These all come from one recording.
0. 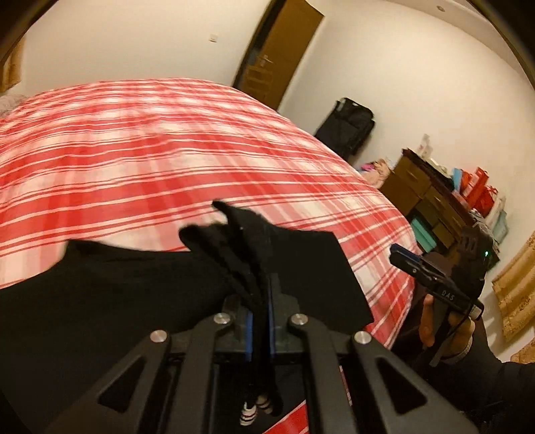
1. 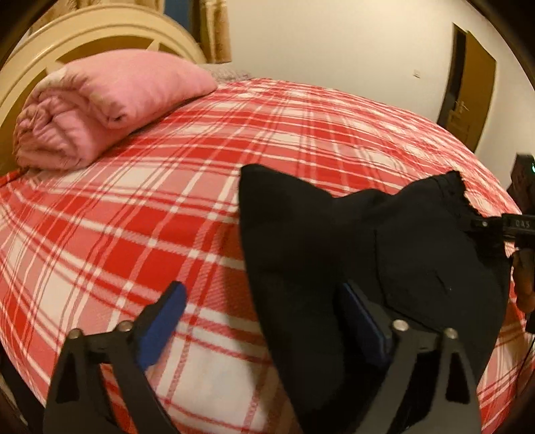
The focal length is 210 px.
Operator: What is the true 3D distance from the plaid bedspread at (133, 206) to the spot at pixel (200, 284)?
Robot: About 0.114 m.
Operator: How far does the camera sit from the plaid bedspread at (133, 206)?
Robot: About 0.176 m.
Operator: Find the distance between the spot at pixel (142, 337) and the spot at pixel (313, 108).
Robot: About 0.590 m.
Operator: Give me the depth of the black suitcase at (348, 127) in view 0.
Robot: About 1.931 m.
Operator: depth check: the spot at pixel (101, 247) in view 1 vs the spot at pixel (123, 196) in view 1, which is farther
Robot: The spot at pixel (123, 196) in view 1.
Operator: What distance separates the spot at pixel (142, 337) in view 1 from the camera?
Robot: About 0.062 m.
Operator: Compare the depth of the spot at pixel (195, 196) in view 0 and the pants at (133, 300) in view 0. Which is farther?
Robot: The spot at pixel (195, 196) in view 0.
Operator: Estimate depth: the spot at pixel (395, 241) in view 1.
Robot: About 0.120 m.
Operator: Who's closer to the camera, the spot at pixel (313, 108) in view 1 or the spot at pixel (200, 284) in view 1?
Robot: The spot at pixel (200, 284) in view 1.
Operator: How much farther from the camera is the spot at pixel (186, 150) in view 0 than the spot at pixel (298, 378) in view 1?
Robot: 0.314 m.
